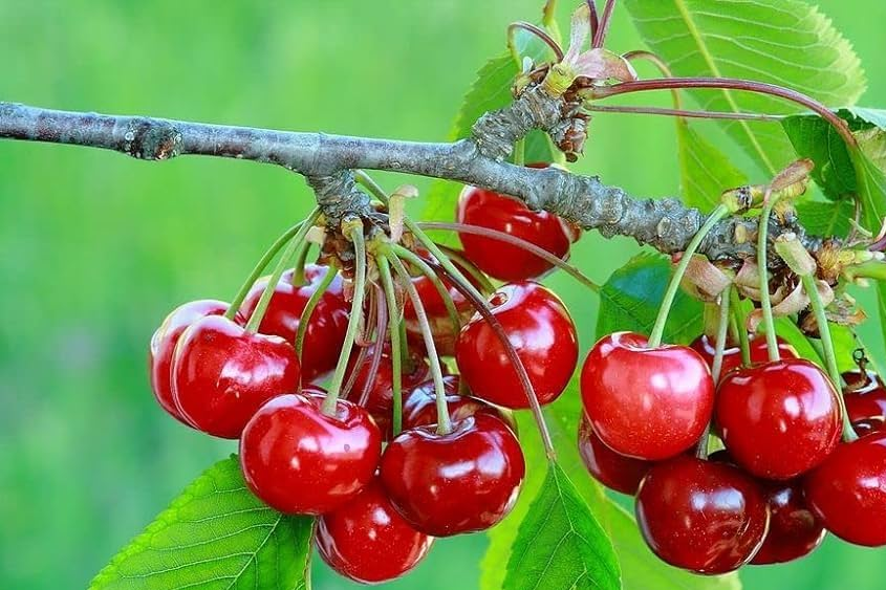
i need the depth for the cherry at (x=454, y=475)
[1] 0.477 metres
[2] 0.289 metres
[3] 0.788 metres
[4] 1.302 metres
[2]
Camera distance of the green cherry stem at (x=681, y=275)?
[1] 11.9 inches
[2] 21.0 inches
[1]
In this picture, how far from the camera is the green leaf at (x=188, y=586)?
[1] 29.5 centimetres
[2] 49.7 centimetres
[1]
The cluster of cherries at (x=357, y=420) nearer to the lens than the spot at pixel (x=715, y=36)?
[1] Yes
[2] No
[1]
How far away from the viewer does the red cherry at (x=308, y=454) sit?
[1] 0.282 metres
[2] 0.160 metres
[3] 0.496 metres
[1]
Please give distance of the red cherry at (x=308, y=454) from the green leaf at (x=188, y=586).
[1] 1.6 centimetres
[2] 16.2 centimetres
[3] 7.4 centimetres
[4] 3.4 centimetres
[4]
